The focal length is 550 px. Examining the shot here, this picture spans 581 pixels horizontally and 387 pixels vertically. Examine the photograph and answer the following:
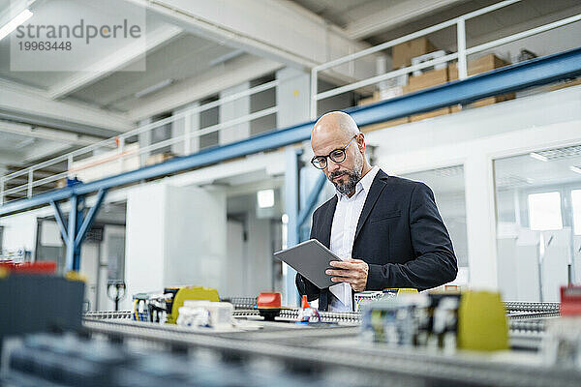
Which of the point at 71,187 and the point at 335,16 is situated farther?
the point at 71,187

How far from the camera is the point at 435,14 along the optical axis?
9.44m

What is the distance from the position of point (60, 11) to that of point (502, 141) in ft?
24.2

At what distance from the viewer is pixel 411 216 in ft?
8.06

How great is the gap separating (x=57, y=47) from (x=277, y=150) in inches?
199

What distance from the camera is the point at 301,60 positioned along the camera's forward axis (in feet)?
29.5

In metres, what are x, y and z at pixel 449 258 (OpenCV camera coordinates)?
(0.68, 0.28, 2.32)

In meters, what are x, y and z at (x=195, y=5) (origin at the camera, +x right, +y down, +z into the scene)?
(-1.25, -2.47, 7.19)

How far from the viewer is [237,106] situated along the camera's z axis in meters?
11.4

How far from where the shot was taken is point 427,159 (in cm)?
594

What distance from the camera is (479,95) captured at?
5.09 metres

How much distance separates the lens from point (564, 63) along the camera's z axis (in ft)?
14.8

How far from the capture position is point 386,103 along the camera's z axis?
19.1 ft

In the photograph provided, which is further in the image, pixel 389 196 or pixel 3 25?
pixel 3 25

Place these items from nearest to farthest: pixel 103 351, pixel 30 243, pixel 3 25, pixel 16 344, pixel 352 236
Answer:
pixel 103 351 → pixel 16 344 → pixel 352 236 → pixel 3 25 → pixel 30 243

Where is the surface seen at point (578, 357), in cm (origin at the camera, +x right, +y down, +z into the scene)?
(41, 23, 78)

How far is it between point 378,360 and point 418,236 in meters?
1.62

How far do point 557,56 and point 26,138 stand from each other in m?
13.7

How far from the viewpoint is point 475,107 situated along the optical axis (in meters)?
5.77

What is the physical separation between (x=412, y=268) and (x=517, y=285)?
3374mm

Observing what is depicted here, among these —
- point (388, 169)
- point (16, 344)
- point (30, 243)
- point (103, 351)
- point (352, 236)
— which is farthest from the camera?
point (30, 243)

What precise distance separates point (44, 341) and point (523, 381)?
2.93 feet

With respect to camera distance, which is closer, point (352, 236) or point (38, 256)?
point (352, 236)
